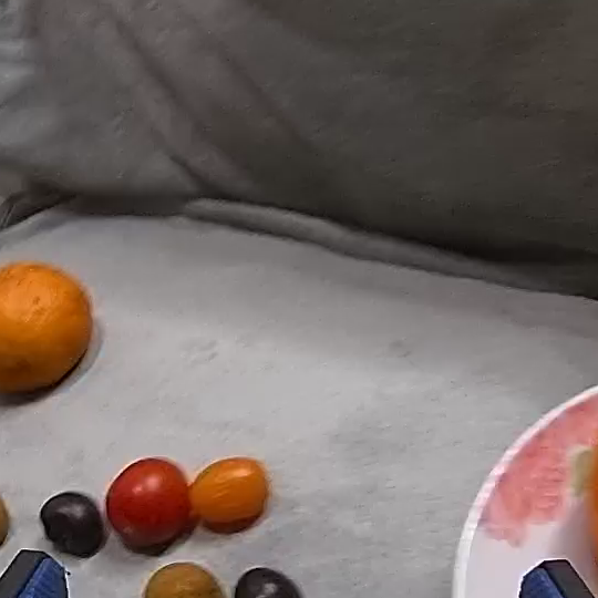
Question: Let's figure out how wide the small orange tomato at x=229, y=491 is. Measure in cm. No need to be exact. Answer in a sentence.
Answer: The small orange tomato at x=229, y=491 has a width of 3cm.

Question: Tell me the distance from the camera to the dark fruit at x=70, y=516. Measure in cm. No need to be exact. Answer in a sentence.
Answer: Relative to the camera, the dark fruit at x=70, y=516 sits at a depth of 24cm.

Question: How far does the small orange tomato at x=229, y=491 lie from the point of view of this shot? Measure in cm. No need to be exact. Answer in a sentence.
Answer: The small orange tomato at x=229, y=491 lies at roughly 24cm from the camera.

